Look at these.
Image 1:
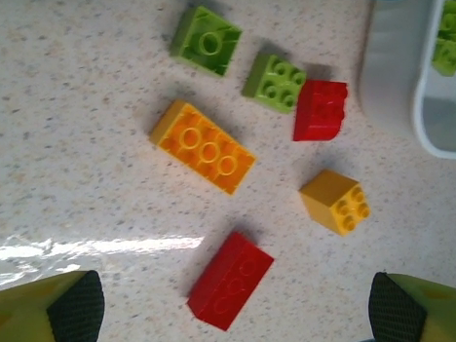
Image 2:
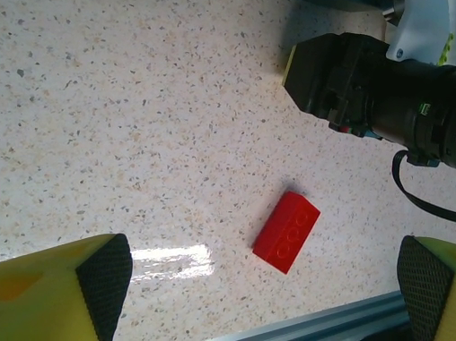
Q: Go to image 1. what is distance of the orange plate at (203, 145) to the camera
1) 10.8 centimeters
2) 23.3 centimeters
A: 2)
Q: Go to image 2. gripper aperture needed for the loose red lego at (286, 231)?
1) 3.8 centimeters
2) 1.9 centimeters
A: 1)
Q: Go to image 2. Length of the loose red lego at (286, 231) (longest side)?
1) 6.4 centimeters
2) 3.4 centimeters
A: 1)
